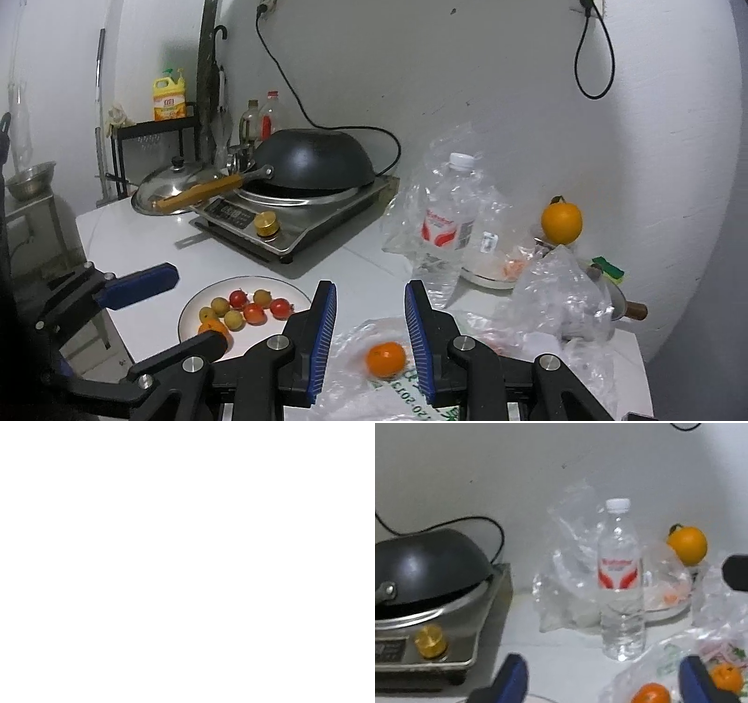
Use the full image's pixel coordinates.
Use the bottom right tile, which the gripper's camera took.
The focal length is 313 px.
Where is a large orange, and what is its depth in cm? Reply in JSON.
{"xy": [687, 544], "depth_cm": 67.5}
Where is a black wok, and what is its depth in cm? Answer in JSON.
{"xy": [425, 565], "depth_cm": 46.5}
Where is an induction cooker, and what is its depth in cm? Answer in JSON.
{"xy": [410, 647], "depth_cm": 34.7}
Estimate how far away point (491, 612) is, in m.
0.647
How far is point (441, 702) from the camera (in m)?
0.351
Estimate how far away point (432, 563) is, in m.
0.475
